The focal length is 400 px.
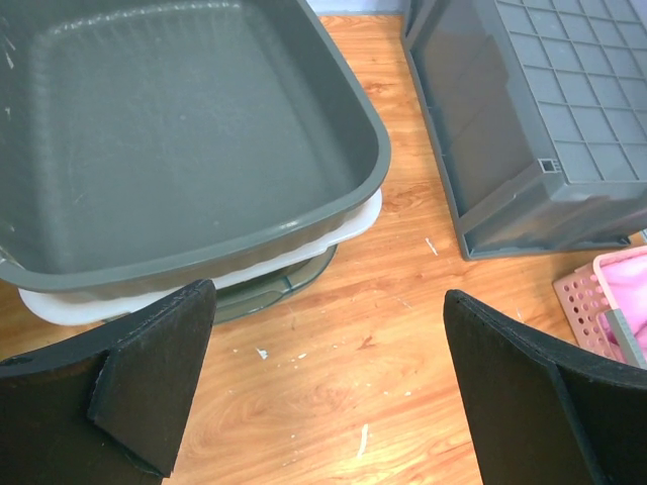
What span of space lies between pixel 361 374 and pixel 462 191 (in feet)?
0.894

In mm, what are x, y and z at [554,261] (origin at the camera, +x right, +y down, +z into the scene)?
(321, 22, 559)

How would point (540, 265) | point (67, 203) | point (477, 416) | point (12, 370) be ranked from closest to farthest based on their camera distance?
point (12, 370)
point (477, 416)
point (67, 203)
point (540, 265)

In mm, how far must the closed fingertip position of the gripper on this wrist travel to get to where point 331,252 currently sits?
234

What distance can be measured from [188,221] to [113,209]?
0.056m

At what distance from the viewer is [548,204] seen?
1.348 feet

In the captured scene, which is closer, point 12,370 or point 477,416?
point 12,370

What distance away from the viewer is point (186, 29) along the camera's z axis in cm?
40.3

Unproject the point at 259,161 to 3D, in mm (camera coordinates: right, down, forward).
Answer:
(-59, -71, 331)

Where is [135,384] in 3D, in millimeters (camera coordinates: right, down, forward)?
(-45, 32, 92)

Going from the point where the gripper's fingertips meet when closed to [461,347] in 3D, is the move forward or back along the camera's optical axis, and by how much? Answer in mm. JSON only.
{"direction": "back", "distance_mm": 21}

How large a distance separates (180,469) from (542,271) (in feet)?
1.647

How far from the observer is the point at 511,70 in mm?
447

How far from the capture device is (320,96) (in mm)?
347

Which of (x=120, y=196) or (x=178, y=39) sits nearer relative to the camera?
(x=120, y=196)

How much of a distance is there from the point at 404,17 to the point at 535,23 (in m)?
0.226

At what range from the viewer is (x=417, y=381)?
44.4 centimetres

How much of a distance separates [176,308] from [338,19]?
645 millimetres

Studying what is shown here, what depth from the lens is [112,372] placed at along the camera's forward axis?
82mm

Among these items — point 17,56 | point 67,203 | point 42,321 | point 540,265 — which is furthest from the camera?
point 540,265

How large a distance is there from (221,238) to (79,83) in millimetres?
213

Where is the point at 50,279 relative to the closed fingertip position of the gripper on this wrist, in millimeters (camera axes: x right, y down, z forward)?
(-145, -1, 54)

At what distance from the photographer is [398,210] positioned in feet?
1.715

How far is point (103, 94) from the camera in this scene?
0.349 meters

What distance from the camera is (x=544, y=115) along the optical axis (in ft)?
1.379

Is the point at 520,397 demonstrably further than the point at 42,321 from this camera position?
No

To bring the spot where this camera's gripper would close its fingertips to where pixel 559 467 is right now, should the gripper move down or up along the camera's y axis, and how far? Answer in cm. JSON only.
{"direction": "down", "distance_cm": 2.3}
